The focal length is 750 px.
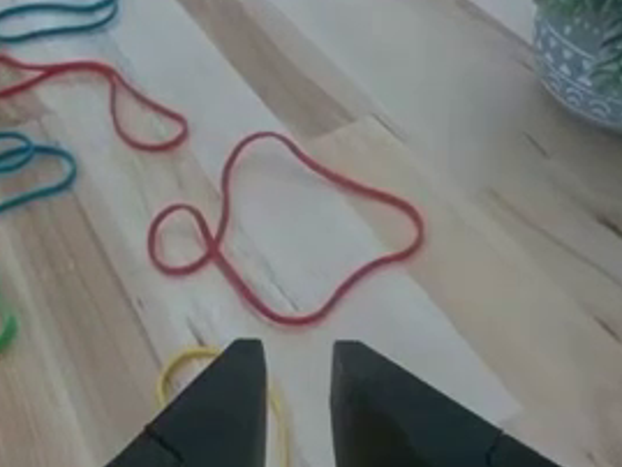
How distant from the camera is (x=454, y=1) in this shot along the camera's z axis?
1.342 ft

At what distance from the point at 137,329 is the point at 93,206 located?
0.068 metres

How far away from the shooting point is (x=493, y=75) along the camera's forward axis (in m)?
0.366

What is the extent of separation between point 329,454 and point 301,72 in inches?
7.80

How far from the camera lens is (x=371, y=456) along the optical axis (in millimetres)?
86

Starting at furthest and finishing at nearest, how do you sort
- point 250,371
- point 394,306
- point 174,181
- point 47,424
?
1. point 174,181
2. point 394,306
3. point 47,424
4. point 250,371

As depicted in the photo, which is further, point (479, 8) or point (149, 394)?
point (479, 8)

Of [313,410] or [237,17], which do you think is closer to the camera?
[313,410]

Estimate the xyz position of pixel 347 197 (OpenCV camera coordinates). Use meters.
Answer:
(0.014, -0.015, 0.315)

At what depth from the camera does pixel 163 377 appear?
25.9 cm

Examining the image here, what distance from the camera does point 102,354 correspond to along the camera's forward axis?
265 millimetres

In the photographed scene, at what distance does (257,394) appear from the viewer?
0.086m

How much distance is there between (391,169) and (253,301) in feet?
0.290

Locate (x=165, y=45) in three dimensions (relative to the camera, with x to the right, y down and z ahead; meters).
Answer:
(-0.077, -0.099, 0.391)

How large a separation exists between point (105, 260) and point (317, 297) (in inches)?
3.41

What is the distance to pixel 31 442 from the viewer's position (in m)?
0.242

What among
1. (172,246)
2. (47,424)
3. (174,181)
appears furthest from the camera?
(174,181)

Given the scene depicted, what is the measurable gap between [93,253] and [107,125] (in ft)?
0.261

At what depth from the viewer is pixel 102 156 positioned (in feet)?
1.098

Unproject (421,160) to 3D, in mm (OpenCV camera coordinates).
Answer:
(46, -31, 329)

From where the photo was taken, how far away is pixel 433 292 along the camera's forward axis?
0.282m

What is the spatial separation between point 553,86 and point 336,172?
0.327 ft

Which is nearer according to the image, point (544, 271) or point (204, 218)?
point (544, 271)
